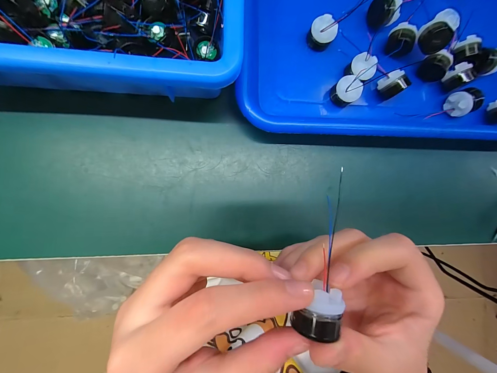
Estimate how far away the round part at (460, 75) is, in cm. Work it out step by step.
Endpoints: (441, 84), (473, 68)
Real size ≈ 3.1 cm
Size in the image = √((473 − 441)² + (84 − 68)²) = 36 px
Focal length ≈ 230 px
Distance = focal length × real size ÷ size in the image = 230 × 3.1 ÷ 36 = 19.8 cm
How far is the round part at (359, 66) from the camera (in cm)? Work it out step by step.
Endpoints: (369, 53), (357, 78)
Real size ≈ 2.3 cm
Size in the image = √((369 − 357)² + (78 − 53)²) = 28 px
Distance = focal length × real size ÷ size in the image = 230 × 2.3 ÷ 28 = 18.9 cm
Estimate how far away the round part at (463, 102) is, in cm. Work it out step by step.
Endpoints: (443, 111), (482, 92)
Real size ≈ 3.8 cm
Size in the image = √((482 − 443)² + (111 − 92)²) = 43 px
Distance = focal length × real size ÷ size in the image = 230 × 3.8 ÷ 43 = 20.3 cm
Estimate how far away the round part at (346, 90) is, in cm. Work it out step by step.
Endpoints: (358, 79), (334, 104)
Real size ≈ 2.9 cm
Size in the image = √((358 − 334)² + (104 − 79)²) = 35 px
Distance = focal length × real size ÷ size in the image = 230 × 2.9 ÷ 35 = 19.1 cm
